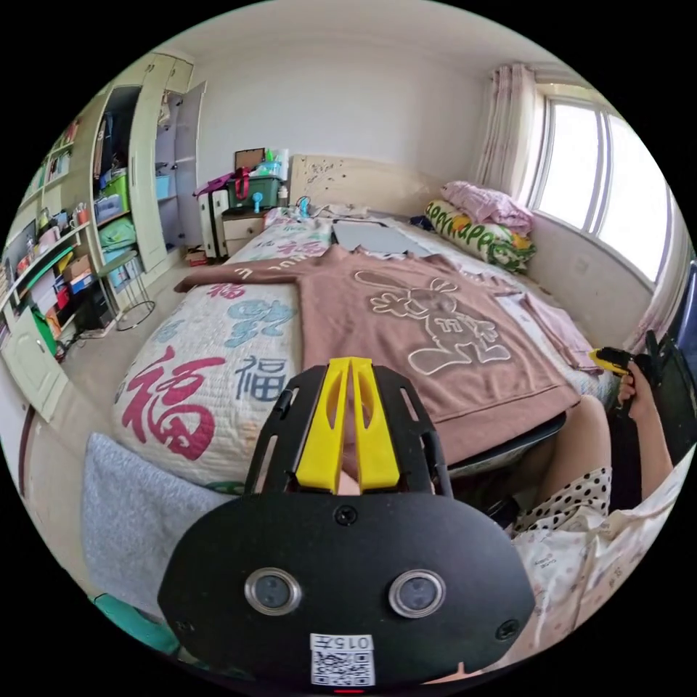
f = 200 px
Looking at the spot at <254, 402> and the spot at <507, 308>, the camera sits closer to the spot at <254, 402>.
Of the pair the spot at <336, 174> and the spot at <169, 402>, the one farther out is the spot at <336, 174>.
Of the pair the spot at <218, 215> and the spot at <283, 336>, the one farther out is the spot at <218, 215>.
The spot at <226, 340> lies at roughly 464 mm from the camera.
